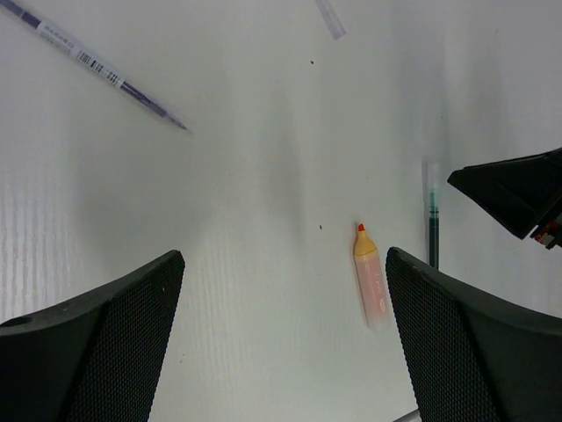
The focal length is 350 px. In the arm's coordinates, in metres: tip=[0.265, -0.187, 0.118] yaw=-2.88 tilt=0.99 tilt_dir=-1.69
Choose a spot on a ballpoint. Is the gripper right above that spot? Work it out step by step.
Ballpoint: pixel (46, 28)
Where the gripper would land: (206, 239)
Gap right in the picture ~ -0.095 m
Gap up in the picture ~ 0.123 m
Picture right, in the arm's axes = (cos(yaw), sin(yaw)) = (cos(-2.88), sin(-2.88)) = (-0.966, -0.259)
Picture up, in the arm's axes = (-sin(yaw), cos(yaw)) = (0.259, -0.966)
Move = gap right * picture right + gap up * picture up = -0.095 * (-0.966, -0.259) + 0.123 * (0.259, -0.966) = (0.124, -0.094) m
Target = tip + move = (0.265, -0.187) + (0.124, -0.094) = (0.389, -0.281) m
Distance to move = sqrt(0.124**2 + (-0.094)**2) = 0.156 m
Lined up (within 0.02 m)? 0.156 >= 0.02, so no
